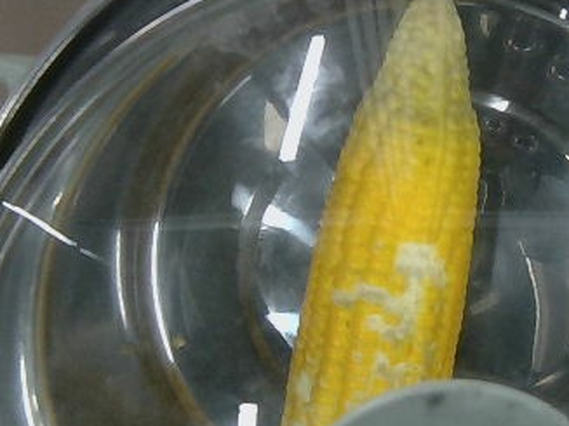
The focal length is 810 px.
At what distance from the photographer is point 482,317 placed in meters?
0.272

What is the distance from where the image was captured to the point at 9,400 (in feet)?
0.684

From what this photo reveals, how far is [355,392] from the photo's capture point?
0.751 feet

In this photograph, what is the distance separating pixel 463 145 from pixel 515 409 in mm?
97

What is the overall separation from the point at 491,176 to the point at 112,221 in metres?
0.122

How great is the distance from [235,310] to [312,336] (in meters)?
0.037

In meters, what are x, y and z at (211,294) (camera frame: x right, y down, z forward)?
(-0.022, 0.025, 0.257)

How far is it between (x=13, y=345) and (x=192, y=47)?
8.5cm

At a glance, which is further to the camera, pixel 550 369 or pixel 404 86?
pixel 550 369

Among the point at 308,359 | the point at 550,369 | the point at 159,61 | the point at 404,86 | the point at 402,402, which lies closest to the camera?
the point at 402,402

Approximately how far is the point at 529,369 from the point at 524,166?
2.97 inches

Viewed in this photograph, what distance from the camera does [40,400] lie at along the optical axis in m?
0.214

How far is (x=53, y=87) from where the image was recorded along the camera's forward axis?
18.5 centimetres

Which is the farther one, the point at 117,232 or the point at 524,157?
the point at 524,157

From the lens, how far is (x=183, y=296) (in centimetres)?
24.9

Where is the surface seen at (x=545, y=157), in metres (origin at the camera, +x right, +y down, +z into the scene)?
(0.086, -0.018, 0.259)

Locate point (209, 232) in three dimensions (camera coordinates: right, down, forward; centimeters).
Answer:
(-2.2, 0.6, 24.7)

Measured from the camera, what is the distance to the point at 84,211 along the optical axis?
0.207 m

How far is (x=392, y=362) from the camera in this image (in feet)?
0.744

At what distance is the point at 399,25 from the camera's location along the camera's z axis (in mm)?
213

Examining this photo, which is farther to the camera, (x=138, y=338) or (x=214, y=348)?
(x=214, y=348)

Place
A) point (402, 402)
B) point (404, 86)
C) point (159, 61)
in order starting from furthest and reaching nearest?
point (404, 86) → point (159, 61) → point (402, 402)

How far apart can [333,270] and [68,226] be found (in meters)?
0.072
